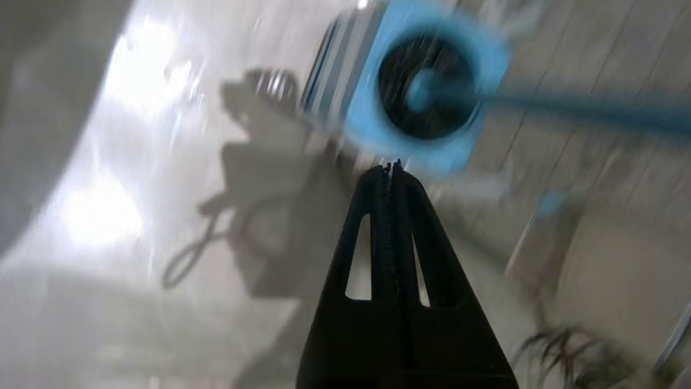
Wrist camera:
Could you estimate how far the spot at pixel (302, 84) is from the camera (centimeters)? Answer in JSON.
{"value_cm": 41.5}
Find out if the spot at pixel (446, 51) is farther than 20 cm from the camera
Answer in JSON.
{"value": true}
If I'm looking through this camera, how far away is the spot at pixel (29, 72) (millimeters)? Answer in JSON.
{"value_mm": 342}
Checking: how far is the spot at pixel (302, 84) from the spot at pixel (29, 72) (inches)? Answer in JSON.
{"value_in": 9.2}
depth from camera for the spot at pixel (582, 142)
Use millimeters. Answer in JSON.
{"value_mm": 527}
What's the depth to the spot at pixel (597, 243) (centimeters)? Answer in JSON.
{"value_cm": 59.7}
